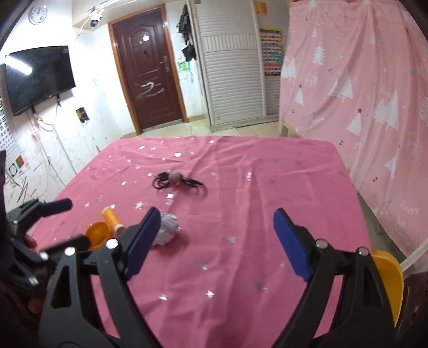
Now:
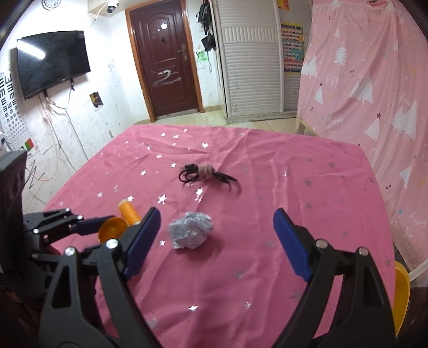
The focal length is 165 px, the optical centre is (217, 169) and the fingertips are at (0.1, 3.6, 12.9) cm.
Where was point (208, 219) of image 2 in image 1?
[174, 218]
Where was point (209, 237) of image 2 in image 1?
[176, 235]
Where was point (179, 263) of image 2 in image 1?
[152, 257]
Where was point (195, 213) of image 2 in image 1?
[163, 214]
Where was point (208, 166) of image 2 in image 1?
[177, 173]
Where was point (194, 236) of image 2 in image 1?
[162, 233]
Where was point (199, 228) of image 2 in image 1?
[166, 227]
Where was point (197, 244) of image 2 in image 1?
[165, 240]
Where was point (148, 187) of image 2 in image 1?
[127, 195]
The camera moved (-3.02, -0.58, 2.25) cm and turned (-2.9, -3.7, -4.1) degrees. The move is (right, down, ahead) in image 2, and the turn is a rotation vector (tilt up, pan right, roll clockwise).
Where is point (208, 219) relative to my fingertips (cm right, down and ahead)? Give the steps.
Same point in image 1: (174, 218)
Lens distortion: too large to triangulate
Depth ≈ 15.2 cm
Right of the camera ≈ -0.8 cm
Down from the camera ≈ 4.8 cm
From the fingertips = (right, down, depth) − fingertips = (-0.8, 4.8, 15.2) − (0.1, 3.6, 12.9) = (-0.9, 1.2, 2.3) cm
Between the fingers? no
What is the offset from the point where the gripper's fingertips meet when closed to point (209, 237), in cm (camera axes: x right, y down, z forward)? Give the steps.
Same point in image 1: (176, 235)
Lens distortion: too large to triangulate
Depth ≈ 15.5 cm
Right of the camera ≈ -0.8 cm
Down from the camera ≈ 6.8 cm
From the fingertips = (right, down, depth) − fingertips = (-0.8, 6.8, 15.5) − (0.1, 3.6, 12.9) = (-0.9, 3.2, 2.6) cm
Between the fingers? no
